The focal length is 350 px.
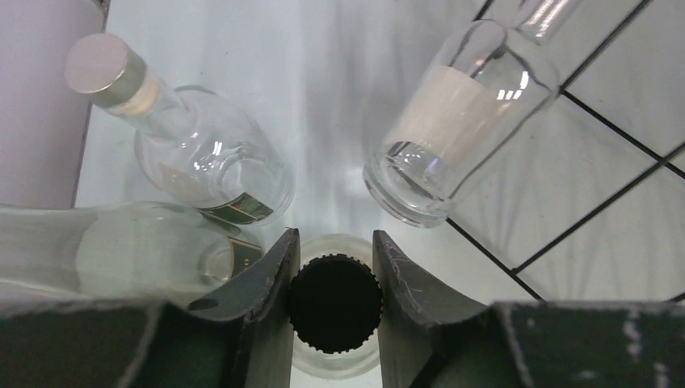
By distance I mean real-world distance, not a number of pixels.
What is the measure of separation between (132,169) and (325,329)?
1.308ft

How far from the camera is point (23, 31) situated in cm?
39.7

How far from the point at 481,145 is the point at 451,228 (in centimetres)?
10.6

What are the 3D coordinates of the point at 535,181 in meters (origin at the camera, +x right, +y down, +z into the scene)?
(0.202, -0.014, 0.364)

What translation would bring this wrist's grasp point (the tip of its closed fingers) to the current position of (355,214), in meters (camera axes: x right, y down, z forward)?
(0.013, 0.003, 0.222)

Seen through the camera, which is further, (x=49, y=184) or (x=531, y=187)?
(x=49, y=184)

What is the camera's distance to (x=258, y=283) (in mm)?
87

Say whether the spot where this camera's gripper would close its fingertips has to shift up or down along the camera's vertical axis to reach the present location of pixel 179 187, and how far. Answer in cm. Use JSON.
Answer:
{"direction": "up", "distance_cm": 2.3}

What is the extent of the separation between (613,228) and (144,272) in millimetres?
413

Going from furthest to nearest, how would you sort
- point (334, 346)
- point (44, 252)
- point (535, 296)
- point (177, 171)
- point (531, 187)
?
point (531, 187), point (535, 296), point (177, 171), point (44, 252), point (334, 346)

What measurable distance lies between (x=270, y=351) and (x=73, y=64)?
0.575 ft

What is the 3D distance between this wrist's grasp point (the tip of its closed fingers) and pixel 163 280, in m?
0.128

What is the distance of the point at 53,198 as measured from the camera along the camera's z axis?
1.396 feet

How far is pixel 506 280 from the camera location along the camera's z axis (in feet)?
1.125

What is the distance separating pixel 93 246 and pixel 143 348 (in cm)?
16.7

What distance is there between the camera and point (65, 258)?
153mm

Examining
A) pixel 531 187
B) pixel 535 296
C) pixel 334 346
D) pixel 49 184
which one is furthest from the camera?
pixel 49 184

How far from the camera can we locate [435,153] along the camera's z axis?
11.87 inches

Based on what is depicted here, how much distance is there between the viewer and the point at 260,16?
44.6 centimetres

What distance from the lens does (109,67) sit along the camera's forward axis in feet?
0.530

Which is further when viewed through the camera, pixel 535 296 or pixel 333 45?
pixel 333 45

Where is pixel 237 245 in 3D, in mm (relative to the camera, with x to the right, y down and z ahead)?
(-87, 41, 281)

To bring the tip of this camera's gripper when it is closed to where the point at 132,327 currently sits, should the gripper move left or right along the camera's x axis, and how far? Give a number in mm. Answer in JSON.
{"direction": "left", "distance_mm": 17}

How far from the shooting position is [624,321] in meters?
0.032

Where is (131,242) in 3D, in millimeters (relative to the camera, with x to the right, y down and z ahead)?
(-114, 26, 184)

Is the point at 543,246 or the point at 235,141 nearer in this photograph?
the point at 235,141

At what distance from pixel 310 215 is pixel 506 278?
210mm
